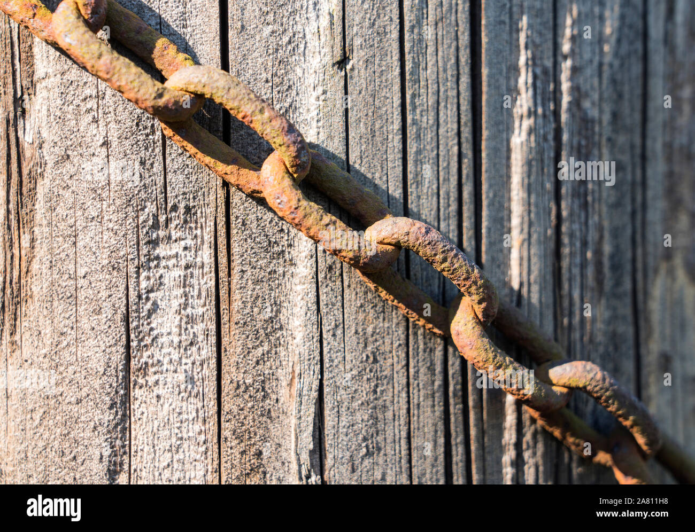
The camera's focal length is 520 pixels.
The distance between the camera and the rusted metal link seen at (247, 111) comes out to 14.0 centimetres.
